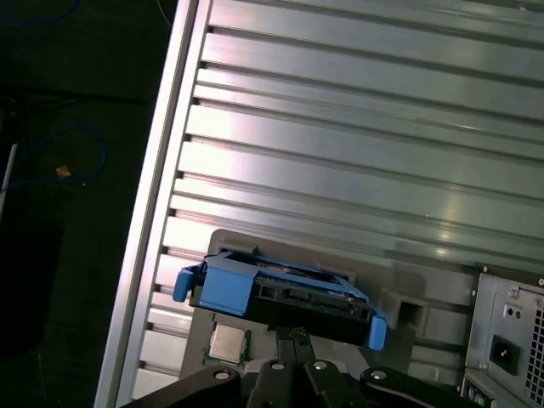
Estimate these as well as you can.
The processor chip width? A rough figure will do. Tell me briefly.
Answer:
The processor chip measures 34 millimetres across.
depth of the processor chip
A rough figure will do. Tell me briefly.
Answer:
Relative to the camera, the processor chip sits at a depth of 324 millimetres.
